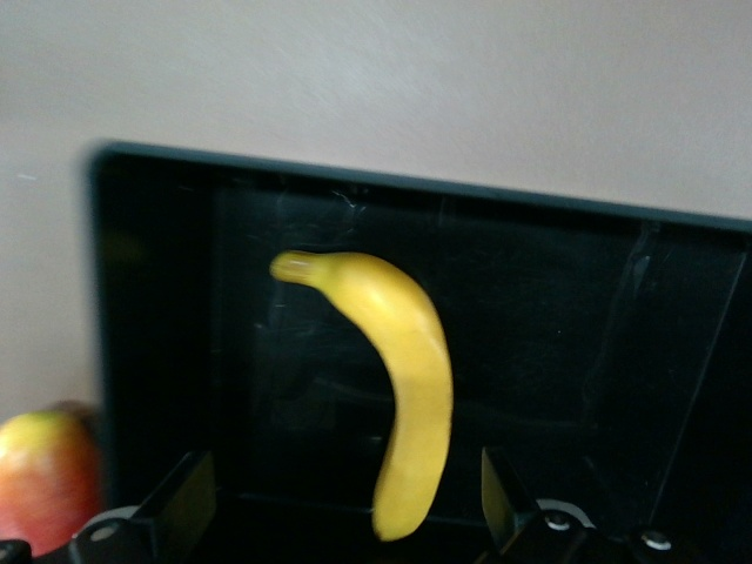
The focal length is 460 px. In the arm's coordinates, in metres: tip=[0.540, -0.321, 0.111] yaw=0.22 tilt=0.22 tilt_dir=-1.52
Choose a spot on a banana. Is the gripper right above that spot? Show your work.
Banana: at (423, 388)
Going straight down, the gripper lands at: (368, 334)
Error right in the image ≈ 0.030 m
Error up in the image ≈ -0.013 m
Image right, in the arm's axes = (cos(yaw), sin(yaw)) = (cos(0.22), sin(0.22)) = (0.976, 0.218)
Image up, in the arm's axes = (-sin(yaw), cos(yaw)) = (-0.218, 0.976)
Move = error right * image right + error up * image up = 0.030 * (0.976, 0.218) + (-0.013) * (-0.218, 0.976) = (0.032, -0.006) m
Goal = tip + move = (0.540, -0.321) + (0.032, -0.006) = (0.572, -0.327) m
Distance to move = sqrt(0.032^2 + (-0.006)^2) = 0.033 m
Lined up (within 0.02 m)? 0.033 >= 0.02, so no
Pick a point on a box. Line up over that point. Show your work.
Box: at (564, 306)
Going straight down, the gripper lands at: (368, 334)
Error right in the image ≈ 0.114 m
Error up in the image ≈ 0.016 m
Image right, in the arm's axes = (cos(yaw), sin(yaw)) = (cos(0.22), sin(0.22)) = (0.976, 0.218)
Image up, in the arm's axes = (-sin(yaw), cos(yaw)) = (-0.218, 0.976)
Move = error right * image right + error up * image up = 0.114 * (0.976, 0.218) + 0.016 * (-0.218, 0.976) = (0.108, 0.040) m
Goal = tip + move = (0.540, -0.321) + (0.108, 0.040) = (0.648, -0.281) m
Distance to move = sqrt(0.108^2 + 0.040^2) = 0.115 m
Already lined up (within 0.02 m)? 0.115 >= 0.02, so no
